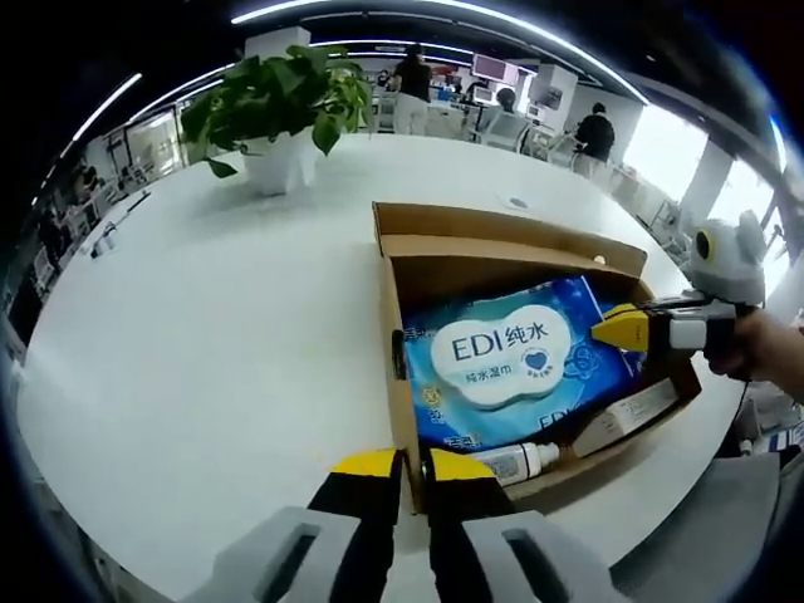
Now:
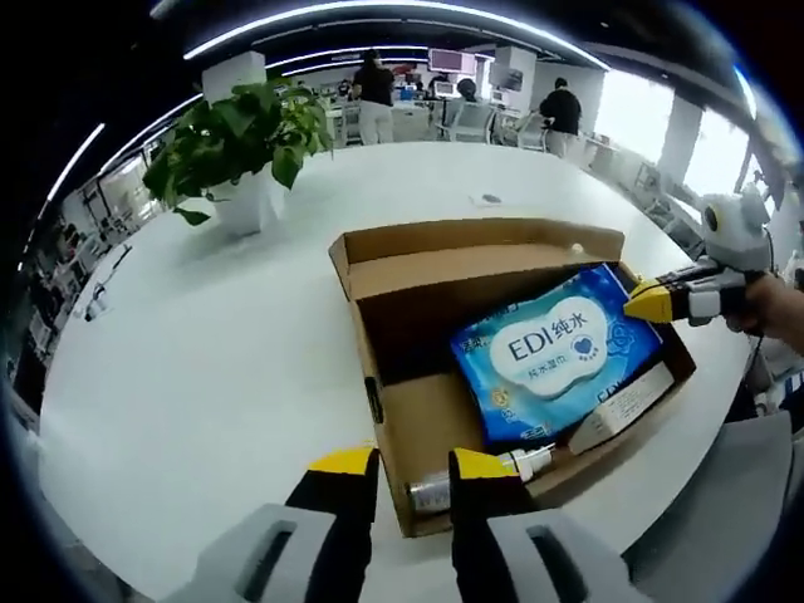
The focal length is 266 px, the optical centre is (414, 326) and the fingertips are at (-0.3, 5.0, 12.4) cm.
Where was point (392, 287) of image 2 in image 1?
[429, 251]
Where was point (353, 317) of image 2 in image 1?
[382, 276]
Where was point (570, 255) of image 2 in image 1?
[596, 262]
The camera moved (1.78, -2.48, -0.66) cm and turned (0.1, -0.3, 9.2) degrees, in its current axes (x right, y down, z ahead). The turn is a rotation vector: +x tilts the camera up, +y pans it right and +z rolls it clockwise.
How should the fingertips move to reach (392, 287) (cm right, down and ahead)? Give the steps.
In image 1: (429, 251)
Lens distortion: small
Without the rotation = (429, 251) rotated by (-0.1, 0.3, -9.2) degrees = (418, 250)
Disparity in y = 250 − 287 = -37 px
Pixels from centre = 250 − 326 = -76 px
Depth = (focal length × move down − pixels from centre × move ahead) ÷ disparity = (266 × (-2.48) − (-76) × (-0.66)) ÷ (-37) = (-659.68 − 50.16) ÷ (-37) = -709.84 ÷ (-37) = 19.2 cm
Right of the camera = (x − centre x) × depth ÷ focal length = (392 − 414) × 19.2 ÷ 266 = -1.6 cm
Down from the camera = (y − centre y) × depth ÷ focal length = (287 − 326) × 19.2 ÷ 266 = -2.8 cm
Offset = (right, down, depth) − fingertips = (-1.6, -2.8, 19.2) − (-0.3, 5.0, 12.4) = (-1.3, -7.8, 6.8) cm
Between the fingers? no
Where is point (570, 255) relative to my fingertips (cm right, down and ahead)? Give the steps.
In image 1: (596, 262)
Lens distortion: too large to triangulate
Estimated depth ≈ 25.8 cm
Right of the camera ≈ 17.8 cm
Down from the camera ≈ -8.1 cm
Offset = (right, down, depth) − fingertips = (17.8, -8.1, 25.8) − (-0.3, 5.0, 12.4) = (18.1, -13.1, 13.4) cm
Between the fingers? no
